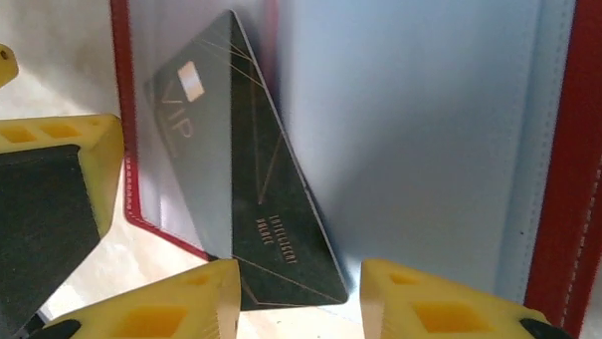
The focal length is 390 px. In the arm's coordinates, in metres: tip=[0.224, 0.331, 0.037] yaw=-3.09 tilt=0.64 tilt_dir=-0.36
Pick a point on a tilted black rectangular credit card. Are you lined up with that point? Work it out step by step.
Tilted black rectangular credit card: pixel (249, 176)
Going straight down, the gripper lands at: (337, 246)
Gap right in the image ≈ -0.027 m
Gap up in the image ≈ 0.015 m
Image right, in the arm's axes = (cos(yaw), sin(yaw)) = (cos(-3.09), sin(-3.09)) = (-0.999, -0.052)
Image up, in the arm's axes = (-sin(yaw), cos(yaw)) = (0.052, -0.999)
Move = gap right · image right + gap up · image up = -0.027 · (-0.999, -0.052) + 0.015 · (0.052, -0.999) = (0.028, -0.014) m
New position = tip + move = (0.224, 0.331) + (0.028, -0.014) = (0.252, 0.317) m
Distance to move = √(0.028² + (-0.014)²) = 0.031 m
Lined up (within 0.02 m)? 0.031 ≥ 0.02, so no
